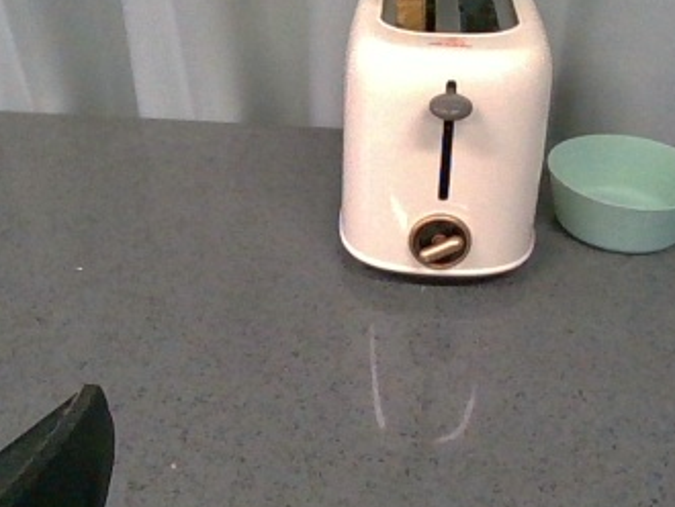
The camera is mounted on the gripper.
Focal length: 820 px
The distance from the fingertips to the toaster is thirty-eight centimetres.
